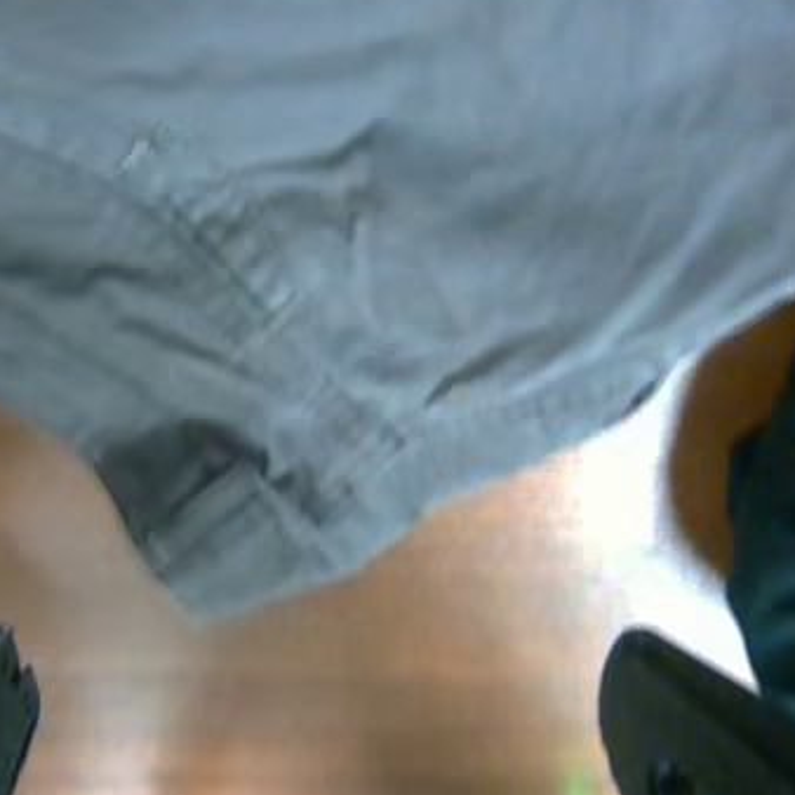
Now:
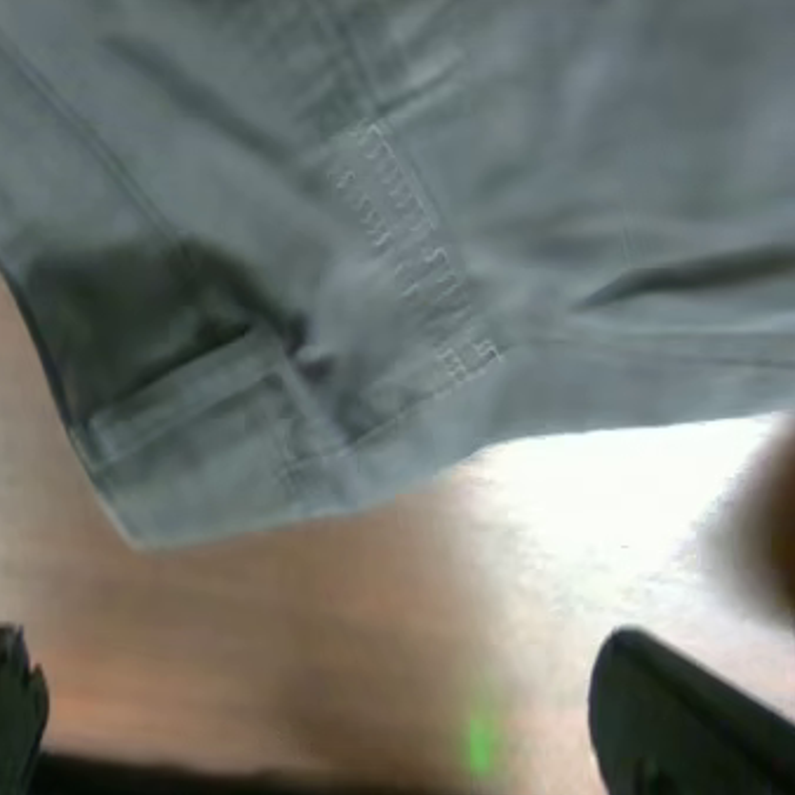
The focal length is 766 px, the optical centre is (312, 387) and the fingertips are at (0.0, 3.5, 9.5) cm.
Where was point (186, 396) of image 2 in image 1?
[203, 514]
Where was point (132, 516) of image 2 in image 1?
[186, 597]
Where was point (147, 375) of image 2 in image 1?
[176, 504]
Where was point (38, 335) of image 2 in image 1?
[114, 496]
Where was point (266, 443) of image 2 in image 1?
[261, 536]
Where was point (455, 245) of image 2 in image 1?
[339, 386]
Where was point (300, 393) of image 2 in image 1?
[274, 499]
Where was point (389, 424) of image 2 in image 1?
[339, 507]
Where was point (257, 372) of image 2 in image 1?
[244, 491]
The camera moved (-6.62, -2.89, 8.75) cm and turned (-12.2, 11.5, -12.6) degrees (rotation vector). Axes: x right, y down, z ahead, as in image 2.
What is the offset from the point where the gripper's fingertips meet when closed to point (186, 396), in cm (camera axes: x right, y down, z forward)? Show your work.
In image 1: (203, 514)
Lens distortion: small
Corrected for the turn = (203, 514) rotated by (12.2, -11.5, 12.6) degrees = (33, 307)
Disparity in x = 33 - 186 = -153 px
Pixels from centre = 33 - 312 = -279 px
Depth = (focal length * move right - pixels from centre * move ahead) / disparity = (766 * (-6.62) - (-279) * 8.75) / (-153) = (-5070.92 - (-2441.25)) / (-153) = -2629.67 / (-153) = 17.2 cm
Right of the camera = (x - centre x) * depth / focal length = (186 - 312) * 17.2 / 766 = -2.8 cm
Down from the camera = (y - centre y) * depth / focal length = (396 - 387) * 17.2 / 766 = 0.2 cm
Offset = (right, down, depth) - fingertips = (-2.8, 0.2, 17.2) - (0.0, 3.5, 9.5) = (-2.8, -3.3, 7.7) cm
Would the fingertips close on that exact spot? no
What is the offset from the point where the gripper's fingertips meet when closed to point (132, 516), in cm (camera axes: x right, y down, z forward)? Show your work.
In image 1: (186, 597)
Lens distortion: small
Corrected for the turn = (186, 597) rotated by (12.2, -11.5, 12.6) degrees = (1, 387)
Disparity in x = 1 - 132 = -131 px
Pixels from centre = 1 - 312 = -311 px
Depth = (focal length * move right - pixels from centre * move ahead) / disparity = (766 * (-6.62) - (-311) * 8.75) / (-131) = (-5070.92 - (-2721.25)) / (-131) = -2349.67 / (-131) = 17.9 cm
Right of the camera = (x - centre x) * depth / focal length = (132 - 312) * 17.9 / 766 = -4.2 cm
Down from the camera = (y - centre y) * depth / focal length = (516 - 387) * 17.9 / 766 = 3.0 cm
Offset = (right, down, depth) - fingertips = (-4.2, 3.0, 17.9) - (0.0, 3.5, 9.5) = (-4.2, -0.5, 8.4) cm
Would the fingertips close on that exact spot? no
